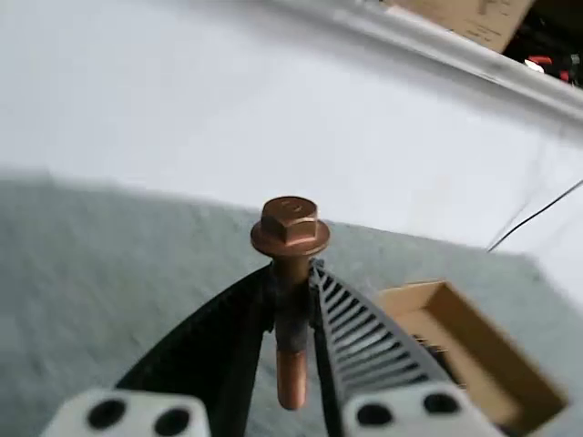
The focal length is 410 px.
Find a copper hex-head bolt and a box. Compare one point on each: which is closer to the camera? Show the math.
Copper hex-head bolt: pixel (288, 234), depth ≈ 11.2 cm
Box: pixel (513, 393), depth ≈ 38.6 cm
Compare the depths: 11.2 < 38.6
Closer to the camera: copper hex-head bolt
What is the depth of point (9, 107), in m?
0.39
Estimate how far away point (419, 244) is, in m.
0.67
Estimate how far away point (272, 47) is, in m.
0.42
